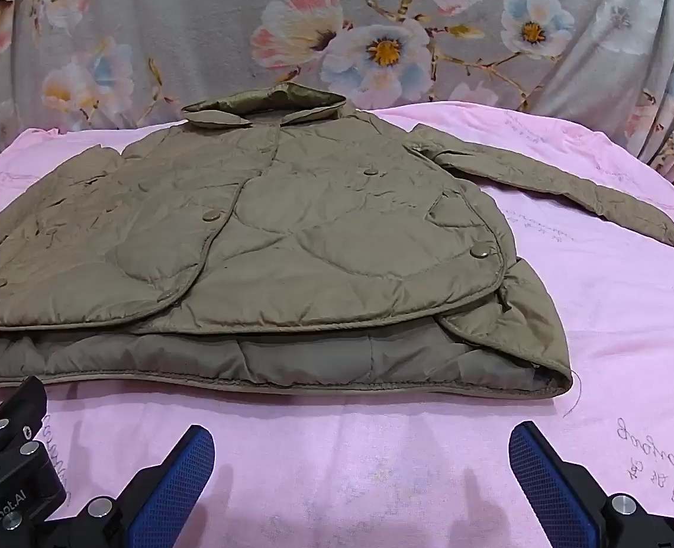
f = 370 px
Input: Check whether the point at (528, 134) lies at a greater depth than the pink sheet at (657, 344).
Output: Yes.
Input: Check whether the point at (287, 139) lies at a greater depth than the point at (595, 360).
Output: Yes.
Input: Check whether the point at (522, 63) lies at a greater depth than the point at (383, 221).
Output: Yes.
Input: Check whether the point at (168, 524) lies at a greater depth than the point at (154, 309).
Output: No.
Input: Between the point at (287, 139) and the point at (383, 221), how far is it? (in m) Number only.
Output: 0.296
